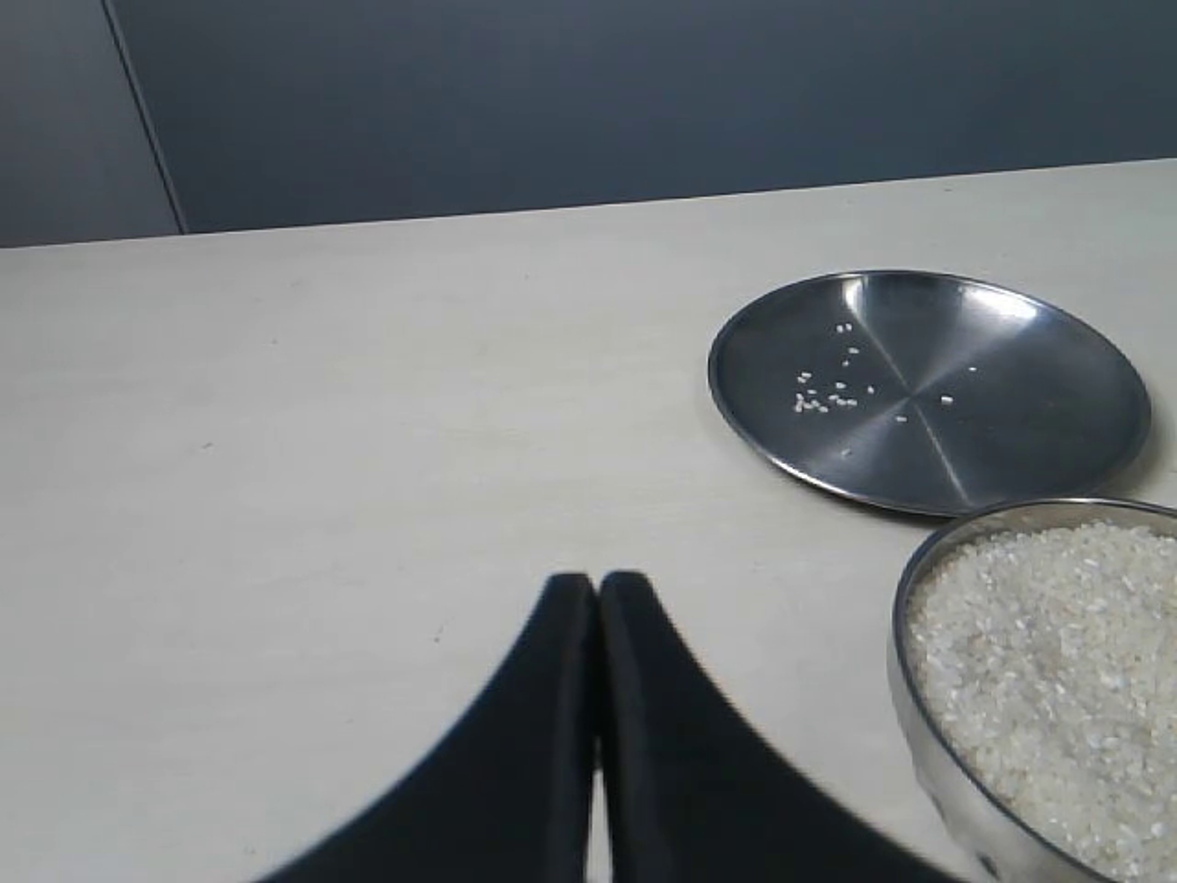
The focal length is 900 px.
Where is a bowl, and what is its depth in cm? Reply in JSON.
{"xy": [914, 707], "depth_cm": 23.7}
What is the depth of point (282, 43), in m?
0.777
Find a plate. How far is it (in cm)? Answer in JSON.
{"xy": [929, 387], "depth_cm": 45.6}
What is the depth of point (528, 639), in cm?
9.6
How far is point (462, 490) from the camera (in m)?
0.411
